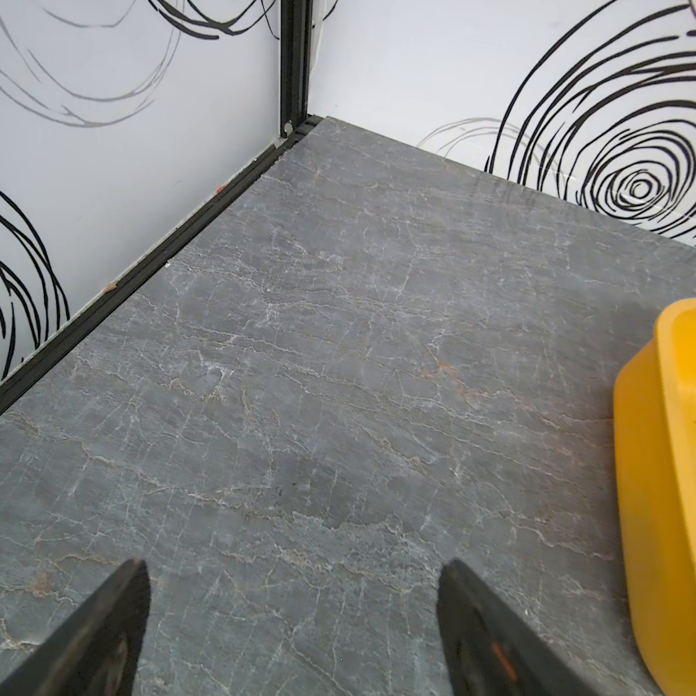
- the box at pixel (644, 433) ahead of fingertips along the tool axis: 13 cm
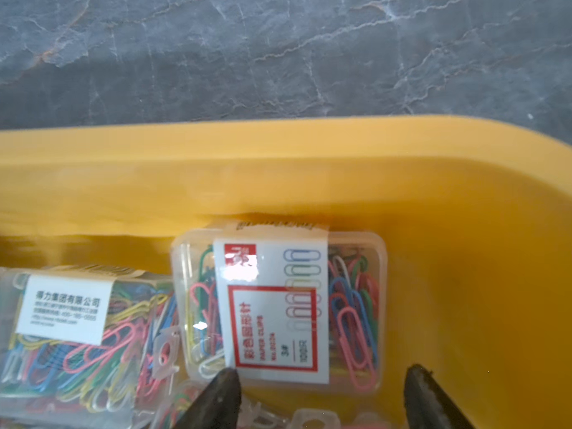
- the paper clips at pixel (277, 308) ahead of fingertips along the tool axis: 1 cm
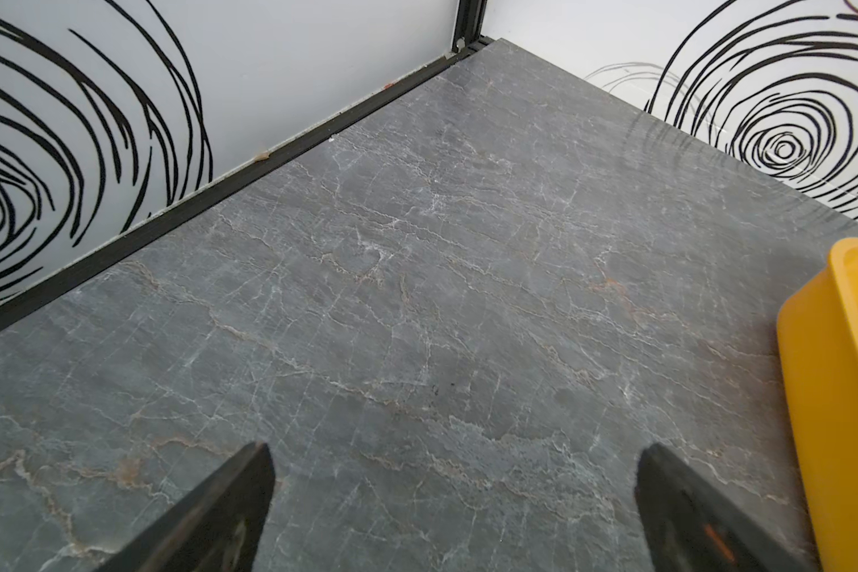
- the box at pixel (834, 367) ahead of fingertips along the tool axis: 10 cm
